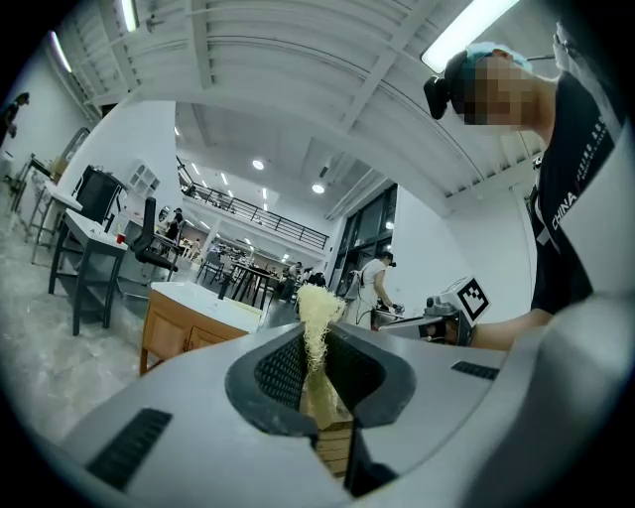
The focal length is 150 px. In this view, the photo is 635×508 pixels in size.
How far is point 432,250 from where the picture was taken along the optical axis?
6.741 ft

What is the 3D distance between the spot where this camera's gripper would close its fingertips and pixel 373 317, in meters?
2.022

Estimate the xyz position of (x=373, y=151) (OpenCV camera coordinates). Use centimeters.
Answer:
(70.2, -119.2, 152.7)

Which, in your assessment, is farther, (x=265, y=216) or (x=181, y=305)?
(x=265, y=216)

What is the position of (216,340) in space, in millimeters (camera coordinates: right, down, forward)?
(-492, 453, 603)

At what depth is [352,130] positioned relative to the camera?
1446 mm

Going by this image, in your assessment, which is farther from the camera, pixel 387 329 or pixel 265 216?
pixel 265 216

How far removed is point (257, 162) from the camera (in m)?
5.846

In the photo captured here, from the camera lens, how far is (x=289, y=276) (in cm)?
582.0

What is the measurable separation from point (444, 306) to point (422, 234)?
2.805 metres

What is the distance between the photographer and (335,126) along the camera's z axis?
140.9 cm

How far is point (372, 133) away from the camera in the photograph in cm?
148.2

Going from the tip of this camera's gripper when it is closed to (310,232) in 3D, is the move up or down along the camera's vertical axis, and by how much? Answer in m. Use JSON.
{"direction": "up", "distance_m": 0.988}

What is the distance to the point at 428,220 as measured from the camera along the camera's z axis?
2.295 m

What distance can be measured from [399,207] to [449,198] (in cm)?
140.9

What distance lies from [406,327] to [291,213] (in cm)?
773.2

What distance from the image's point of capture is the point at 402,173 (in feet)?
5.415

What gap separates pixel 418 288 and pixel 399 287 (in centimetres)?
42.7

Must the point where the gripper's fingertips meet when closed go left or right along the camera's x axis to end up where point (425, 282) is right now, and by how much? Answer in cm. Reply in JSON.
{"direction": "right", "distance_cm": 170.6}

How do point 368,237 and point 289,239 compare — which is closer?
point 368,237

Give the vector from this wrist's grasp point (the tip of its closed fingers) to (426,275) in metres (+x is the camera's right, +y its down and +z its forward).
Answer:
(1.743, 0.335, 1.910)

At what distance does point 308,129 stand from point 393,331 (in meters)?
2.028

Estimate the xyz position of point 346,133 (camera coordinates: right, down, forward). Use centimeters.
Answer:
(36.7, -135.2, 144.0)

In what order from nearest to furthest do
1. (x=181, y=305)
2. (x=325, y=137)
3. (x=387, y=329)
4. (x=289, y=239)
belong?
(x=387, y=329) → (x=181, y=305) → (x=325, y=137) → (x=289, y=239)

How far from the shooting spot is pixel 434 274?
188.2cm

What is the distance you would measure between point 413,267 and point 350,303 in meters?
1.431

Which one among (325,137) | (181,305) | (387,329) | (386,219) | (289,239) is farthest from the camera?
(289,239)
